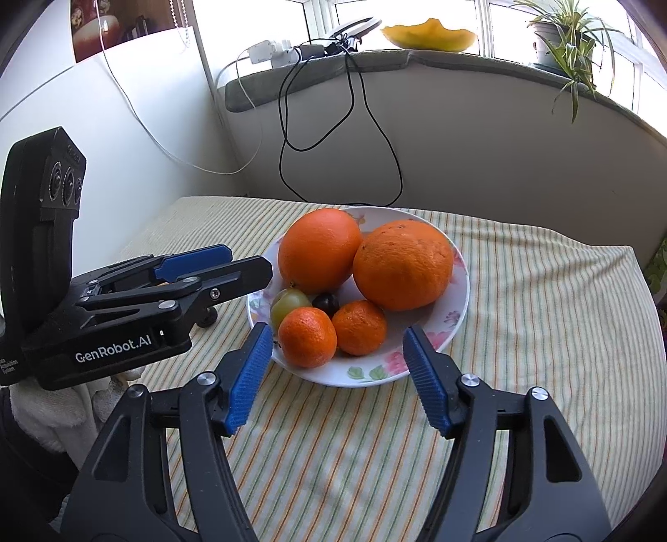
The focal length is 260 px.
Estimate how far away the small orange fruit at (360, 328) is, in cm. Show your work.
Real span ≈ 3.6 cm
Edges: (354, 301), (367, 353)
Span in pixels = √((367 - 354)² + (353 - 301)²) = 54 px
Distance = focal length · real span / span in pixels = 260 · 3.6 / 54 = 17.3 cm
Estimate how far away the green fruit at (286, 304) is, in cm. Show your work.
Real span ≈ 2.9 cm
Edges: (270, 316), (303, 293)
Span in pixels = √((303 - 270)² + (316 - 293)²) = 40 px
Distance = focal length · real span / span in pixels = 260 · 2.9 / 40 = 18.9 cm
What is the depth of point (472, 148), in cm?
37.9
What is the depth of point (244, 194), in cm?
68.2
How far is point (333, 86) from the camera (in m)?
0.39
